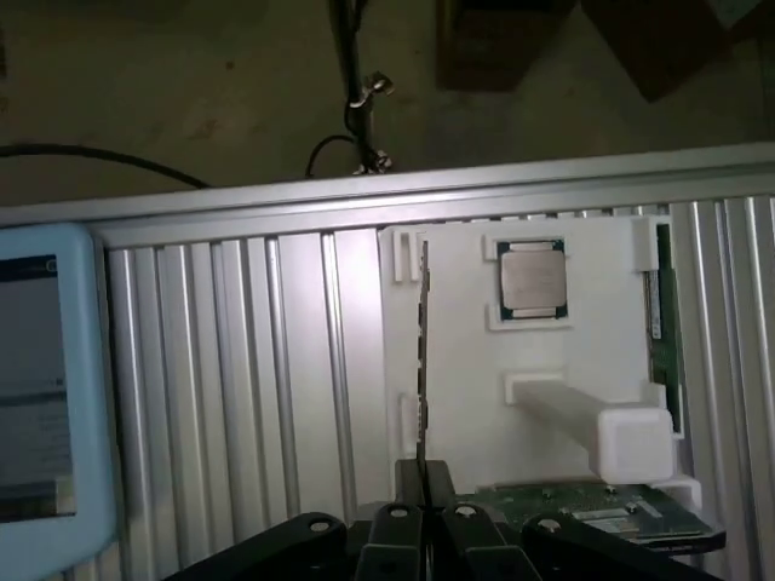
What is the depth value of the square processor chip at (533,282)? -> 31.5 centimetres
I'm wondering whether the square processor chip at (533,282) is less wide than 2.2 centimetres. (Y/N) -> N
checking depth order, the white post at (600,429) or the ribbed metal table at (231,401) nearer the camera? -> the white post
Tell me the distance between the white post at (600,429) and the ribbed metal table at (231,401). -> 24.2 centimetres
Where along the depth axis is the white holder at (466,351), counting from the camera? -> 32.6 centimetres
